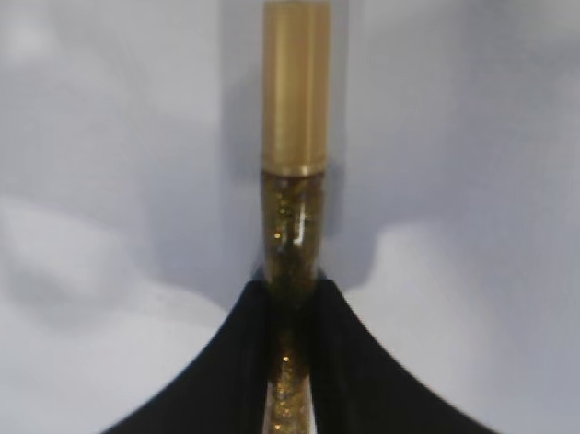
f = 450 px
depth from camera for point (169, 54)
[centimetres] Number only.
9.1

Taking point (394, 59) as the reference, how far behind it is point (64, 378) in depth in centimetres? Number only.
4.3

Let me know the depth of point (166, 98). [centimetres] Number only.
9.5

how far between point (437, 18) and point (56, 162)
[centimetres] Number only.
8.7

